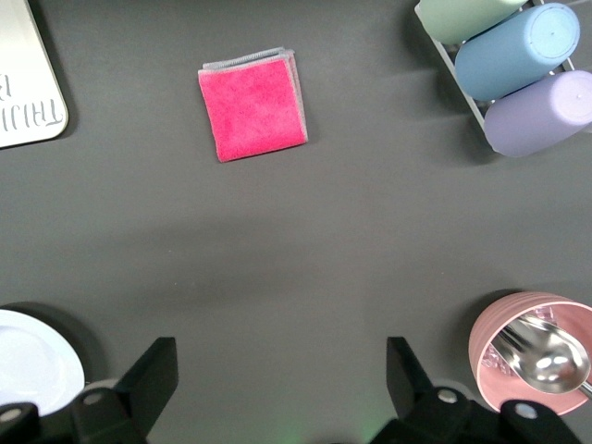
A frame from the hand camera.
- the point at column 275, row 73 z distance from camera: 17.7 inches
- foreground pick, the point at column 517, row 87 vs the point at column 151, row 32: the point at column 517, row 87
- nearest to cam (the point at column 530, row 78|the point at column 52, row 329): the point at column 530, row 78
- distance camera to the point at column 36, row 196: 19.6 inches
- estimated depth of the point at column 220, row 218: 20.3 inches
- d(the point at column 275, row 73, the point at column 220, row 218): 8.3 inches
